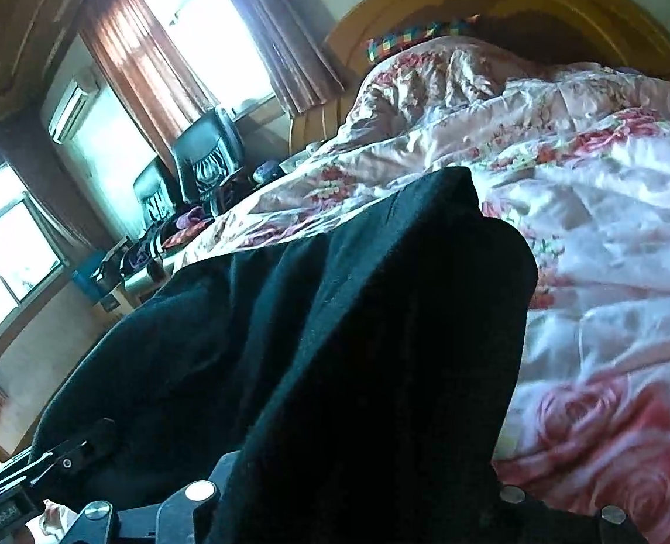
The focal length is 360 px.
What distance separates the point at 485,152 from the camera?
21.89 inches

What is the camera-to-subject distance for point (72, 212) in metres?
2.932

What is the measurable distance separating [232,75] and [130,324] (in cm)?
224.0

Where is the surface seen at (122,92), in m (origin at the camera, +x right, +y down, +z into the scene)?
(-1.585, -1.413, 2.110)

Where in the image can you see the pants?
(358,364)

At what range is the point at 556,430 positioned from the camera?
14.6cm

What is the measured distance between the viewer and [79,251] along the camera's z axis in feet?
9.860

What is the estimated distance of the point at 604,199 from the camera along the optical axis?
0.281 meters

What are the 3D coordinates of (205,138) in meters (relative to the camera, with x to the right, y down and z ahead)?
(-0.839, -0.887, 2.129)

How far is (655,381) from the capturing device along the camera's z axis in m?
0.127

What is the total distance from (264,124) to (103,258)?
2.184m

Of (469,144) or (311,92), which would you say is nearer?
(469,144)

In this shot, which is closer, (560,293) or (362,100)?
(560,293)

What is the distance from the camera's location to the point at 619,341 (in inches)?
6.53

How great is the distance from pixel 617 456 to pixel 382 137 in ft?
3.616

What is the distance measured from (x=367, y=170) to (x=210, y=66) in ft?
6.260

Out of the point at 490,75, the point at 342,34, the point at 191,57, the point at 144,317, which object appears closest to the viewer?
the point at 144,317

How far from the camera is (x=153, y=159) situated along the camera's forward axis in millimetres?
2404
